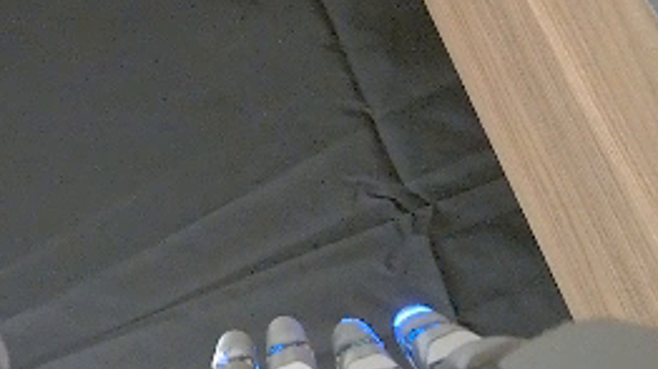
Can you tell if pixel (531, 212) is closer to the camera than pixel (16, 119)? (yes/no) Yes.
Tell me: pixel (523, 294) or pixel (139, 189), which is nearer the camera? Pixel (523, 294).
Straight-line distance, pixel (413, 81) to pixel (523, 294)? 233 mm.
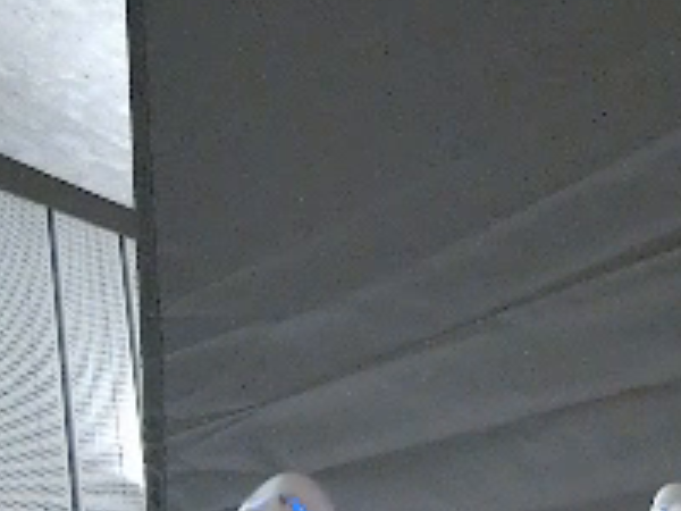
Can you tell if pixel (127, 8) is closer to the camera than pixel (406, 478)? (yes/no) No.
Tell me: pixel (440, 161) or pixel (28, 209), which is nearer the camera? Pixel (440, 161).
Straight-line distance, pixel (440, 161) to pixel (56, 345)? 1268 mm.
